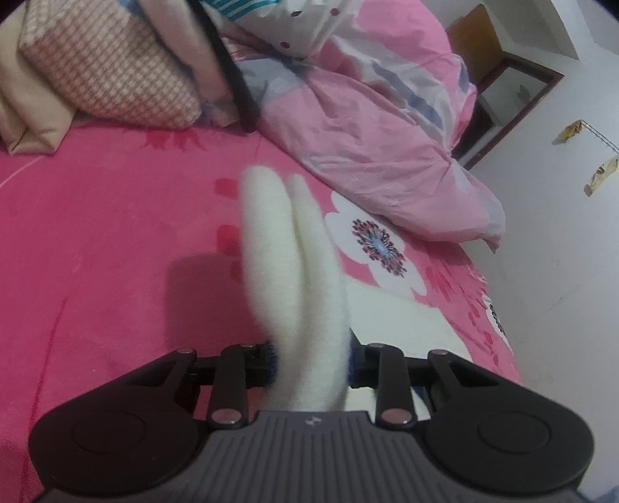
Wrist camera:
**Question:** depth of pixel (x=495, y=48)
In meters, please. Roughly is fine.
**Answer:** 1.74

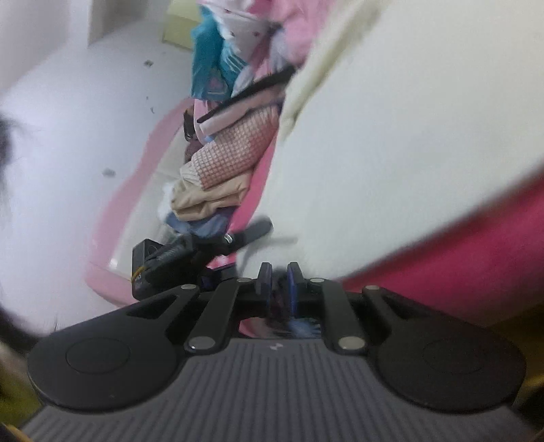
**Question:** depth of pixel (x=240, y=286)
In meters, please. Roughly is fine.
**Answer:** 0.09

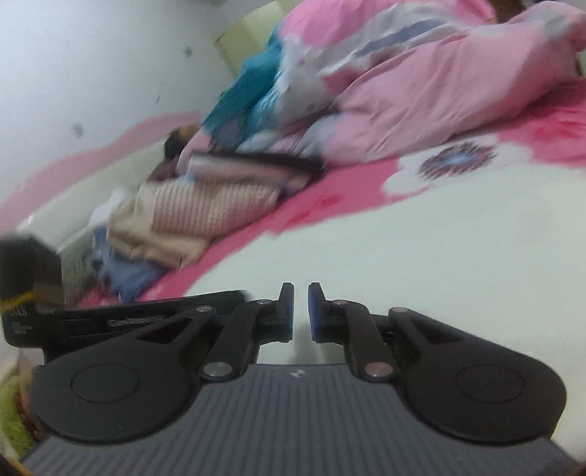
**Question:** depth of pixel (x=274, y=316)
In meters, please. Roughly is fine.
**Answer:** 0.09

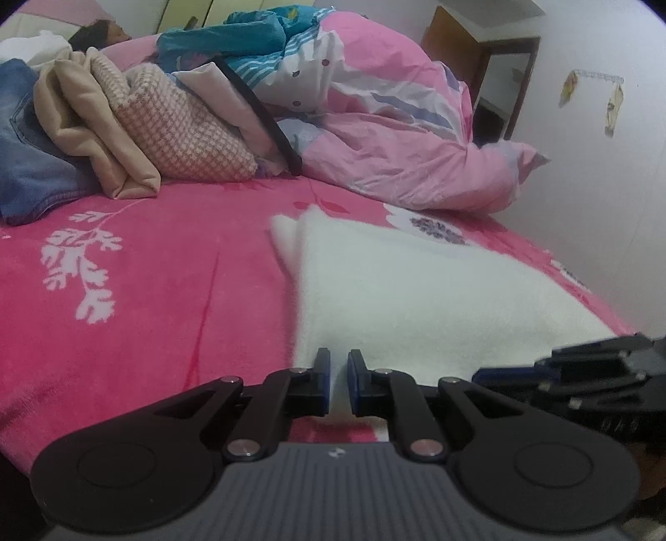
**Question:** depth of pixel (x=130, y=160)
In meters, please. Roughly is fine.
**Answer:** 0.29

